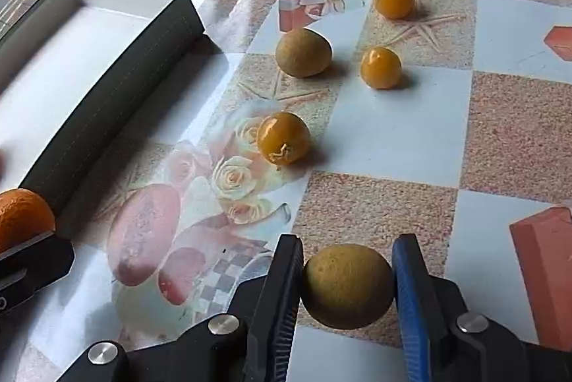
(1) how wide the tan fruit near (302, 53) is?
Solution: 0.028 meters
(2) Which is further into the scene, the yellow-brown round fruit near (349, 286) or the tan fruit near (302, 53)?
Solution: the tan fruit
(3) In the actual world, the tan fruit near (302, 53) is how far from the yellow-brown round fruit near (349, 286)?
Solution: 0.124 meters
